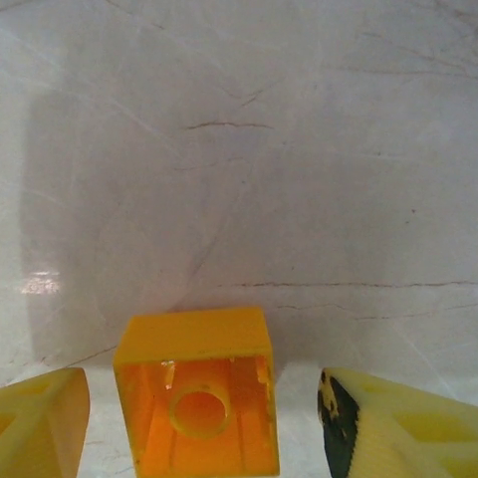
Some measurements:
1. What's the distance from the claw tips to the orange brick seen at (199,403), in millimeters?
Looks like 4 millimeters.
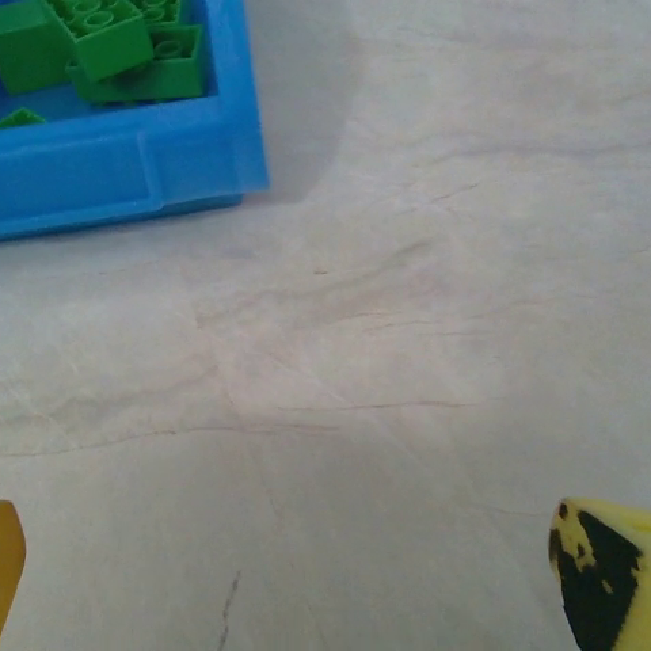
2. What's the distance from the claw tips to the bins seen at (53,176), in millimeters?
Looks like 146 millimeters.
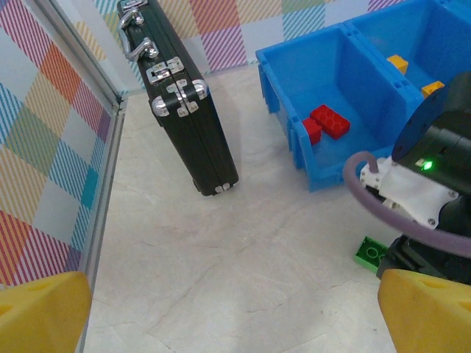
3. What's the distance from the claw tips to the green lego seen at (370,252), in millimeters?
Looks like 331 millimeters.
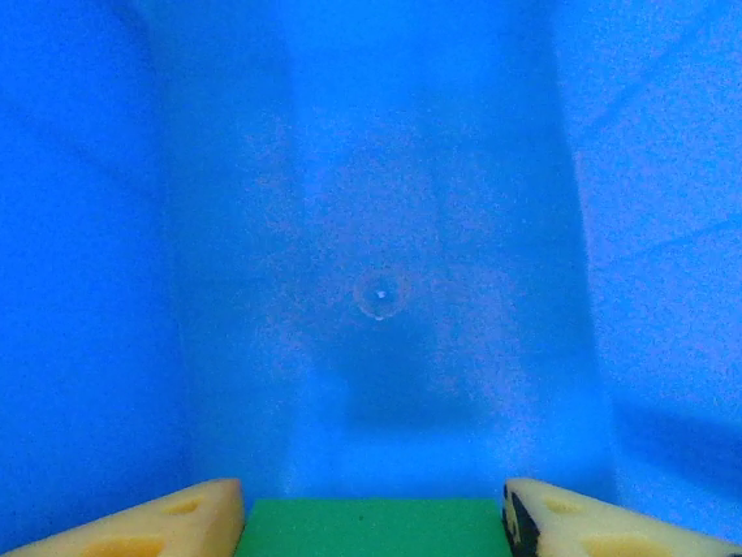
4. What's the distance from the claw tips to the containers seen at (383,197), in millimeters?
Looks like 95 millimeters.
